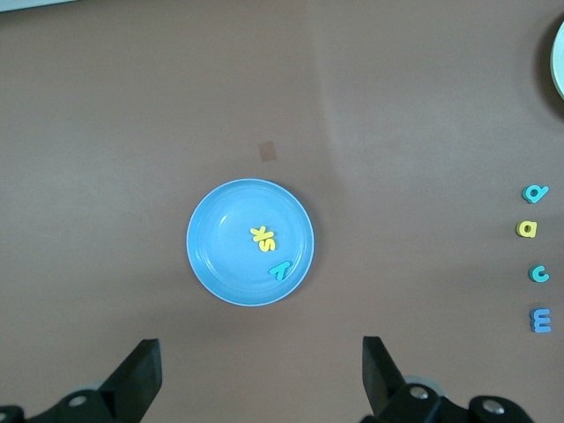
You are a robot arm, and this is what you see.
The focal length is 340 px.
| the blue plate span across (cm) | 19.9 |
| sensor-to-blue plate distance (cm) | 55.0 |
